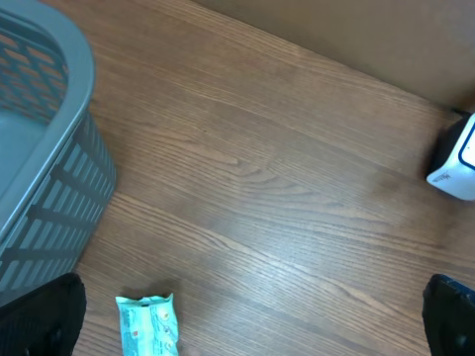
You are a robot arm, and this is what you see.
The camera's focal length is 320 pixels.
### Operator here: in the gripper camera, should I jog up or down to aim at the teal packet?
down

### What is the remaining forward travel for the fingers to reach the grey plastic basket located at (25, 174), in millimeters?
122 millimeters

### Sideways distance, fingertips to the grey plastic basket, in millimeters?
left: 151 millimeters

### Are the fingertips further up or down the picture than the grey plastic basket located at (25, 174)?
down

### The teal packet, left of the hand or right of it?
left

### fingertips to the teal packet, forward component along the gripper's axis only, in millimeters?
221 millimeters

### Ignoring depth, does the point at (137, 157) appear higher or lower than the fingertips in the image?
higher

